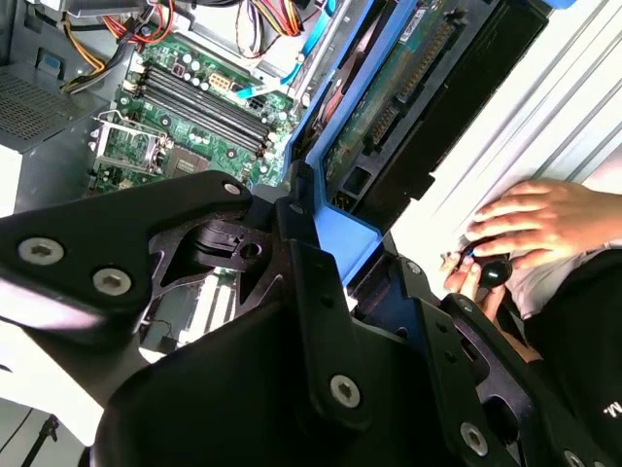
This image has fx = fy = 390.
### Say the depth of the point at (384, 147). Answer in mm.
around 126 millimeters

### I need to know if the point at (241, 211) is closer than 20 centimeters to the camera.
yes

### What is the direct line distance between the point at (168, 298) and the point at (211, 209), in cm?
around 37 centimeters

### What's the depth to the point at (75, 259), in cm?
around 7 centimeters

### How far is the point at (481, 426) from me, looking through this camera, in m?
around 0.07 meters

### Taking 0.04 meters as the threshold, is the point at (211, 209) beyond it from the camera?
yes

